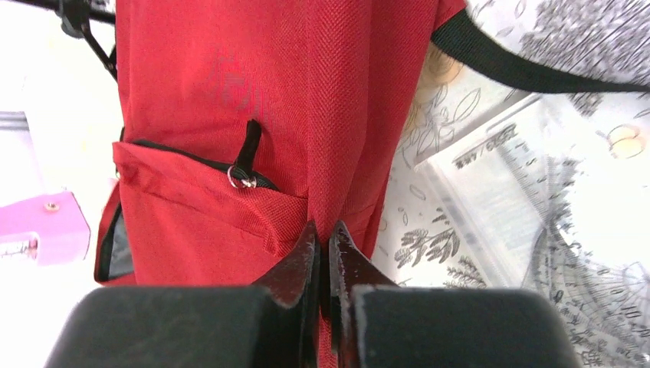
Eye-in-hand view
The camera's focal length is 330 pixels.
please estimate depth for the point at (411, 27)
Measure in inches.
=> about 5.8 inches
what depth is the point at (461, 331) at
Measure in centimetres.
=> about 3.1 centimetres
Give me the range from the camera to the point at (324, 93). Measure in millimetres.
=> about 114 millimetres
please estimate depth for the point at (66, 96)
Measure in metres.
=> about 0.551 metres
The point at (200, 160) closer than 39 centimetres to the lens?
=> yes
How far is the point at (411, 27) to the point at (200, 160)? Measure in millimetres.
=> about 145 millimetres
